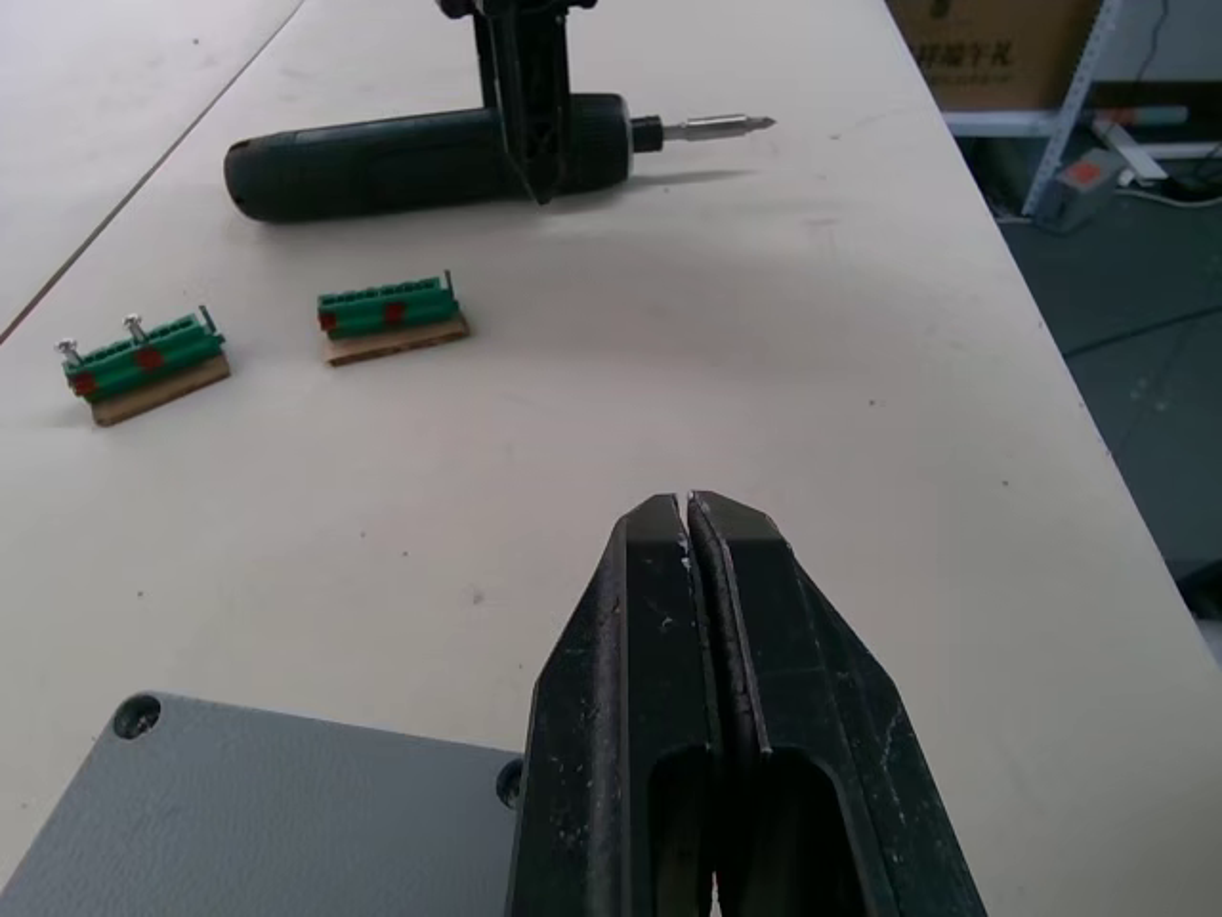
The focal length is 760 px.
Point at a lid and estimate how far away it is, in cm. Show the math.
Position in the image: (270, 805)
Opposite edges: (58, 804), (497, 804)
Size in the image = 497 - 58 = 439 px
True size ≈ 6.9 cm
Depth = focal length * true size / size in the image = 760 * 6.9 / 439 = 11.9 cm
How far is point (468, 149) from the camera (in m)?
0.312
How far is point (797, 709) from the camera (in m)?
0.060
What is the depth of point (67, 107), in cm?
40.9
